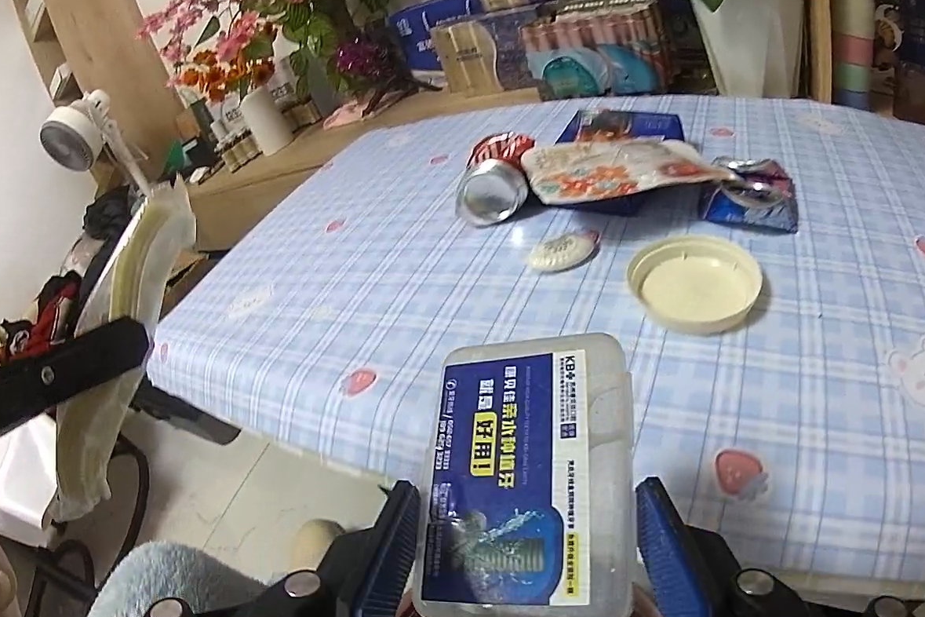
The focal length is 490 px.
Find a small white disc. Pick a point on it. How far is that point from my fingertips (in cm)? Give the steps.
Where the fingertips would meet: at (533, 505), depth ≈ 12.9 cm
Small white disc: at (564, 249), depth ≈ 35.4 cm
Forward = object depth − fingertip depth = 35.4 − 12.9 = 22.5 cm
Right of the fingertips ≈ 2.5 cm
Down from the fingertips ≈ -12.8 cm
Straight-line distance = √(forward² + right² + down²) = √(22.5² + 2.5² + (-12.8)²) = 26.0 cm
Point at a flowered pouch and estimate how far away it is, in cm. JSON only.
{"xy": [605, 171], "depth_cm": 35.7}
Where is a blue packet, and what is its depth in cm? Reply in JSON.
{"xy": [753, 202], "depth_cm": 31.4}
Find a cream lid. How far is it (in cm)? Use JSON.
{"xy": [693, 282], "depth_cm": 31.5}
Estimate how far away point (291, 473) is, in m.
0.94
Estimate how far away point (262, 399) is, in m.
0.36
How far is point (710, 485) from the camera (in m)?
0.22
